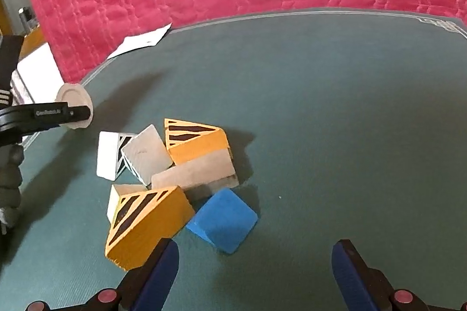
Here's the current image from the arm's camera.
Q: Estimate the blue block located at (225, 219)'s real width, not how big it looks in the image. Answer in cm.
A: About 3.0 cm
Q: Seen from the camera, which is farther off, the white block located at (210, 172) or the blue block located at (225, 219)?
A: The white block
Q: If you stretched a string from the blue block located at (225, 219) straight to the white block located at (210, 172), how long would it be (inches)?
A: About 1.5 in
